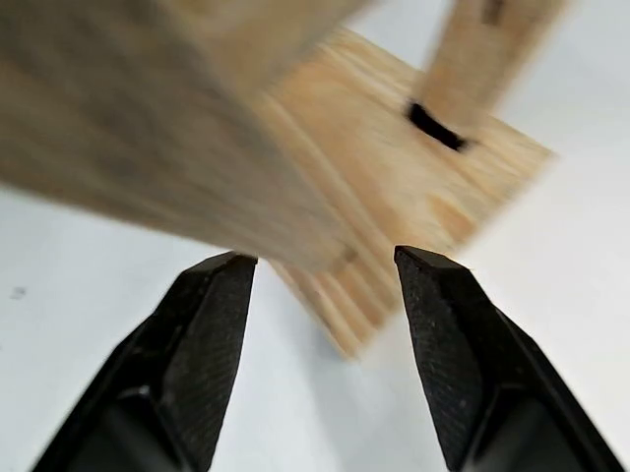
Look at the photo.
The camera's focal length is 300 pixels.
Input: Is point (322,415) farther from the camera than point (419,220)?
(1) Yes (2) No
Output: (2)
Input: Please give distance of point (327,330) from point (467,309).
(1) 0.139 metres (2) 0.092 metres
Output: (2)
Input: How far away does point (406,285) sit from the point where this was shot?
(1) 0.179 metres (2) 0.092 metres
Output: (2)
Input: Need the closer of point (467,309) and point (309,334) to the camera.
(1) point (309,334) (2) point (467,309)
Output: (2)
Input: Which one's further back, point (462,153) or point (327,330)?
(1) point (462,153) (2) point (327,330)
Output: (1)
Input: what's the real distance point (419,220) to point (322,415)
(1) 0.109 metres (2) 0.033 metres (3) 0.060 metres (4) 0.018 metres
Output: (1)
